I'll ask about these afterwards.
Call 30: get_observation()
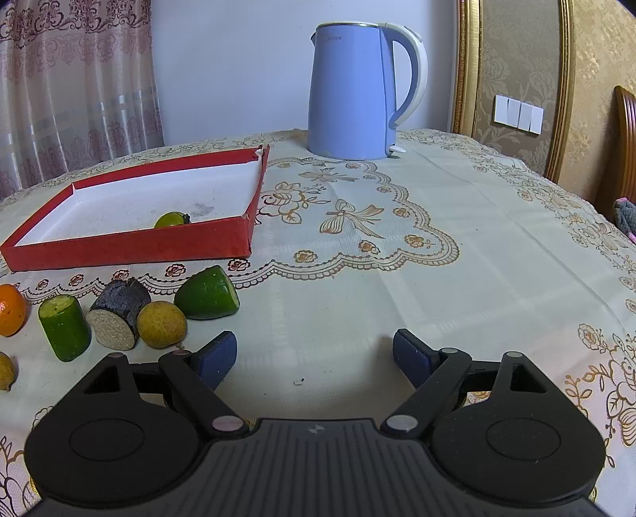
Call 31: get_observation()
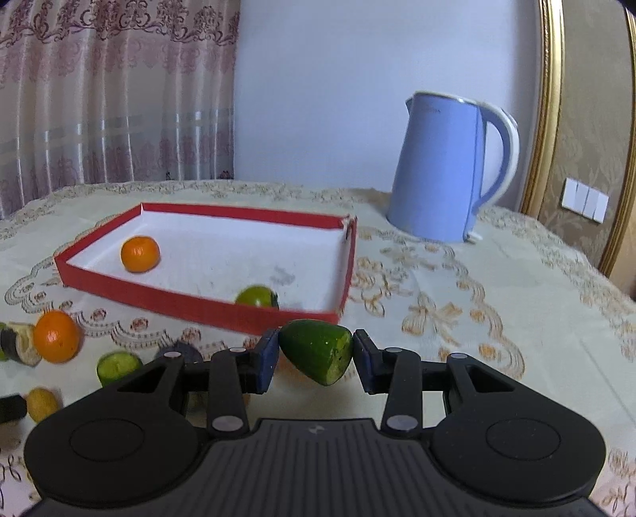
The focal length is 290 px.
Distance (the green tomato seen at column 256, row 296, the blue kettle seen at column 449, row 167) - 13 inches
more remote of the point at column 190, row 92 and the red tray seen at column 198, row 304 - the point at column 190, row 92
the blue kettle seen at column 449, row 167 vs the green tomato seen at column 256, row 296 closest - the green tomato
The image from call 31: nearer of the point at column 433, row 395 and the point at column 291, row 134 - the point at column 433, row 395
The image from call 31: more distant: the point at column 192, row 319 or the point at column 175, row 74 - the point at column 175, row 74
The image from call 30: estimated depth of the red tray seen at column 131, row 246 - 8 inches
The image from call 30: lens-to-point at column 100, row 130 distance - 34 inches
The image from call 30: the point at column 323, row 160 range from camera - 17 inches
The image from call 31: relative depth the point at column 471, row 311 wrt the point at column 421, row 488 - 9 inches
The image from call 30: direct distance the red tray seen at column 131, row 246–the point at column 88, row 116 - 41 inches
